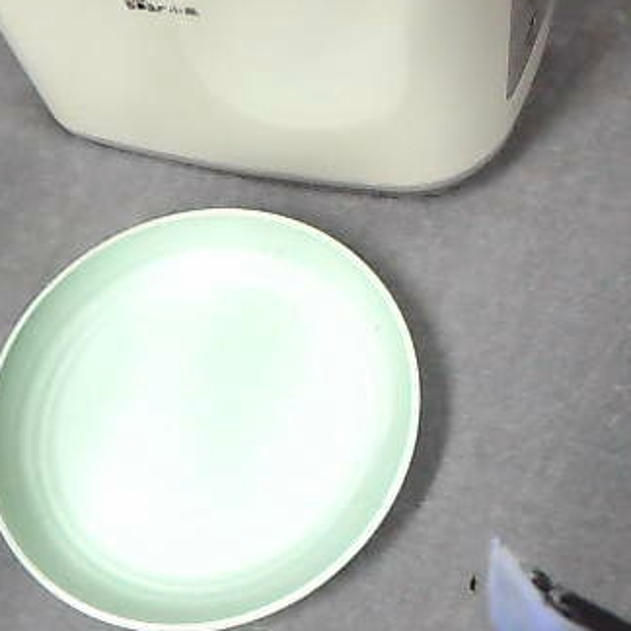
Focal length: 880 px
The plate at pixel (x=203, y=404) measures 0.197 m across.
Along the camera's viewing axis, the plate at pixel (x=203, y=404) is 0.406 m out.
